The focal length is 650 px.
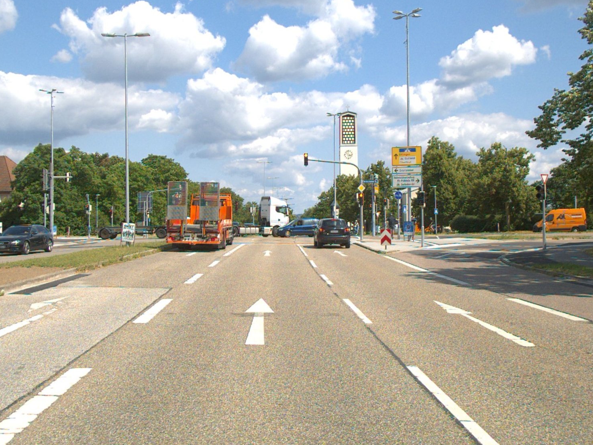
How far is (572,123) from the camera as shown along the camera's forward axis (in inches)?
947

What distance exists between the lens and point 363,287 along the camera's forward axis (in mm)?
15365

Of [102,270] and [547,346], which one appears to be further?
[102,270]

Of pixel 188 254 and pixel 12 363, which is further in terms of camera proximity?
pixel 188 254

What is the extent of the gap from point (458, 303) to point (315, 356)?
5830 mm

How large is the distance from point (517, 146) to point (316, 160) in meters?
37.5

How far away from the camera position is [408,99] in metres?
42.8

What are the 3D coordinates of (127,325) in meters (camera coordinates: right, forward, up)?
(-2.46, 9.43, -1.43)

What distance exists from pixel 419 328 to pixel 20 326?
19.0ft

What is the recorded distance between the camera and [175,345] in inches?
317

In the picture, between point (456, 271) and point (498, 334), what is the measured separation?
11.6 m

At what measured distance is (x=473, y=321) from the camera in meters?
10.2

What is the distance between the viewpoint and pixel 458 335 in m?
9.06

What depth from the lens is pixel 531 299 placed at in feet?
43.6

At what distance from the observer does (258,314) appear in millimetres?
10689

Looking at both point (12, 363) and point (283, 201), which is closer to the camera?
point (12, 363)

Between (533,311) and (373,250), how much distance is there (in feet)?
68.5

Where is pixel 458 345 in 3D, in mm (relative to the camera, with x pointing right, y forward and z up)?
(2052, 8261, -1485)

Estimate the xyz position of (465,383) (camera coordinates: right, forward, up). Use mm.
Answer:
(1670, 6443, -1516)

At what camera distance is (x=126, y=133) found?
104 feet

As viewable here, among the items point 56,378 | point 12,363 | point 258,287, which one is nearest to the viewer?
point 56,378

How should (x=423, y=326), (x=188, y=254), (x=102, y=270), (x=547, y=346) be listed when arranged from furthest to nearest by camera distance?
(x=188, y=254) → (x=102, y=270) → (x=423, y=326) → (x=547, y=346)

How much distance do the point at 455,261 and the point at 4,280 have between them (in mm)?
16458
